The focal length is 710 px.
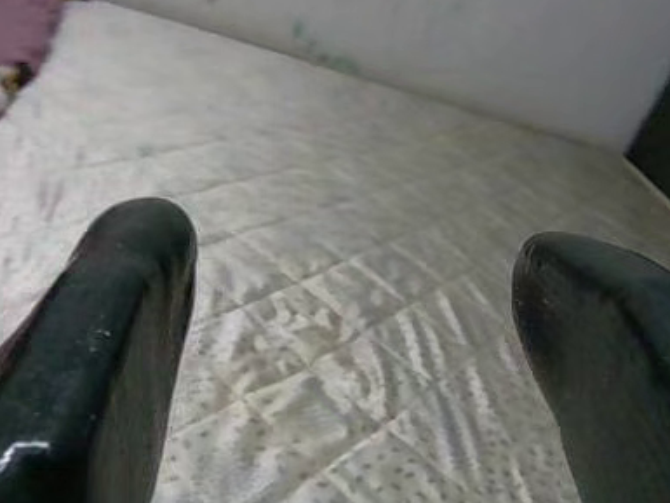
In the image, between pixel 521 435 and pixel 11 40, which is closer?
pixel 521 435

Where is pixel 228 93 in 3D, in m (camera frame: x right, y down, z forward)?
(-0.174, -0.258, 1.136)

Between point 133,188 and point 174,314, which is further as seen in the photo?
point 133,188

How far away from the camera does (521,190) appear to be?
48.80 inches

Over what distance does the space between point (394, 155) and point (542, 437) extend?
0.579 meters

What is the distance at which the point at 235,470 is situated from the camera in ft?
1.808

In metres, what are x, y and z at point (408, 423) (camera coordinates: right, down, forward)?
(0.066, 0.157, 0.661)

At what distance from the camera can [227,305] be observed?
27.72 inches

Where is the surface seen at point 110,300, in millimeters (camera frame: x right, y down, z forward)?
(-23, 5, 71)

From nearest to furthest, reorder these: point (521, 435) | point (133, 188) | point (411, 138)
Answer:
point (521, 435) < point (133, 188) < point (411, 138)

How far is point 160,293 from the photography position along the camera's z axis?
0.080m

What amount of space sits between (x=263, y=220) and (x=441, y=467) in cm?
36.6

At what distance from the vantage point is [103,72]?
1032mm

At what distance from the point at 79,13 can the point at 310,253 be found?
681mm

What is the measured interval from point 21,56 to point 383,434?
2.275ft

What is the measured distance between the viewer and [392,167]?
44.29 inches

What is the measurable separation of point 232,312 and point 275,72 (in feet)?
2.310

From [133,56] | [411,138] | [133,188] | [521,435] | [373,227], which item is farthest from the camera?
[411,138]

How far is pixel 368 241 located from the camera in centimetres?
90.6

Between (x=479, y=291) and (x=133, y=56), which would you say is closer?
(x=479, y=291)

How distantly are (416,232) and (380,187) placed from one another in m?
0.110

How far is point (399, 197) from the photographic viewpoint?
41.13 inches

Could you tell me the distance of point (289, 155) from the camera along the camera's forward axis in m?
1.028
